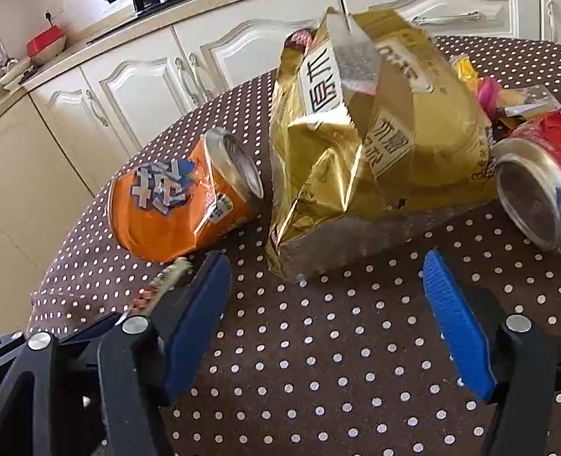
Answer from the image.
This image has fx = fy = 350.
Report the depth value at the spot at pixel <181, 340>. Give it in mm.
81 millimetres
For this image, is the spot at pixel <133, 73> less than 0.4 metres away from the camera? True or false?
false
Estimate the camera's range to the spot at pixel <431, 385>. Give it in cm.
12.6 centimetres
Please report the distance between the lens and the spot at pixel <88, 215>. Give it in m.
0.315 metres
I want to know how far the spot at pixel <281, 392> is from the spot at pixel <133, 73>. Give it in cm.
94.8 centimetres
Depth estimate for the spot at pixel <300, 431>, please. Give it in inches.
5.2 inches
